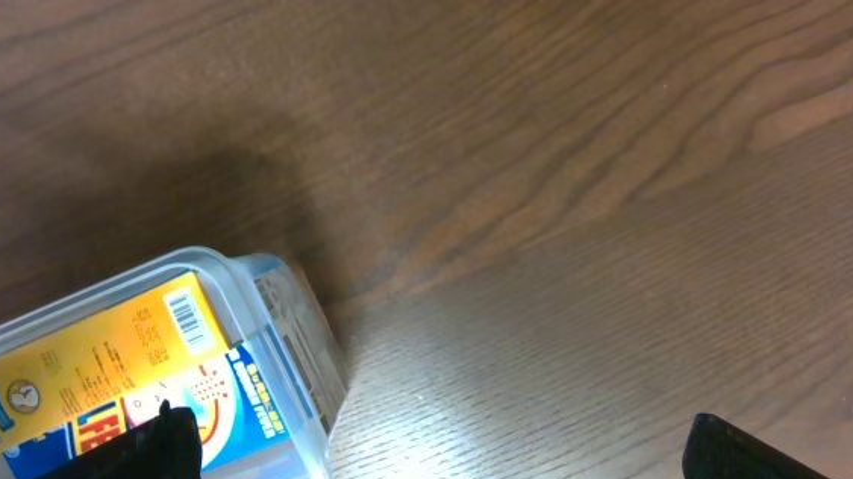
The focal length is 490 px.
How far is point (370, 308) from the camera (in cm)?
30.4
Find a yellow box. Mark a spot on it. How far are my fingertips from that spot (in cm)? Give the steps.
Where the fingertips would meet: at (439, 451), depth ≈ 9.5 cm
Yellow box: at (150, 335), depth ≈ 21.8 cm
Ahead = object depth - fingertip depth = 21.8 - 9.5 = 12.3 cm
Right of the fingertips ≈ -12.9 cm
Down from the fingertips ≈ -0.6 cm
Straight-line distance = √(ahead² + right² + down²) = √(12.3² + (-12.9)² + (-0.6)²) = 17.8 cm
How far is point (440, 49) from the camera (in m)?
0.283
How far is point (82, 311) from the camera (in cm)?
21.8
